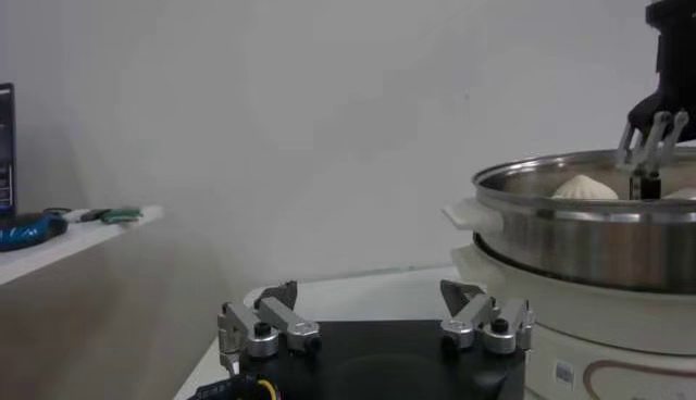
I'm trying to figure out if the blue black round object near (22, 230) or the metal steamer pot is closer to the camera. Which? metal steamer pot
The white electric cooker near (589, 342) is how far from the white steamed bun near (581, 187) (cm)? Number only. 20.6
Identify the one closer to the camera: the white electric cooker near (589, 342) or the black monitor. white electric cooker
